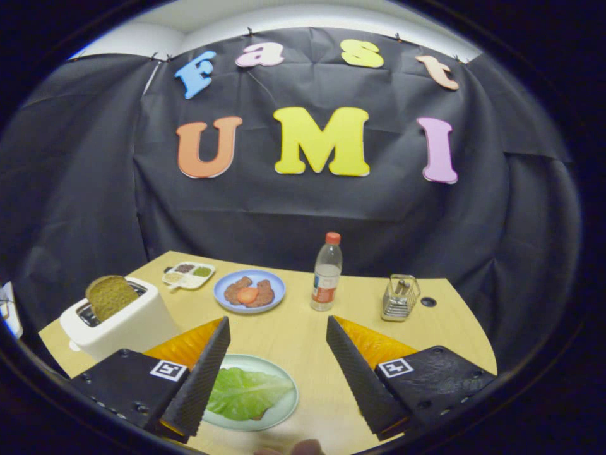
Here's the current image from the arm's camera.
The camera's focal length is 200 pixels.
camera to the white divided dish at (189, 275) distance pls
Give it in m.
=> 0.595m.
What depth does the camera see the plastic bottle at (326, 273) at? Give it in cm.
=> 46.2cm.
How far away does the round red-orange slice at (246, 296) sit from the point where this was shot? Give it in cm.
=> 50.2cm.
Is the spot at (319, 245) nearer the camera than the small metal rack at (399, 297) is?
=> No.
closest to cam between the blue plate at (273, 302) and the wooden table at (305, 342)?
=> The wooden table.
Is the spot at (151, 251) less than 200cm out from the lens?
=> Yes.
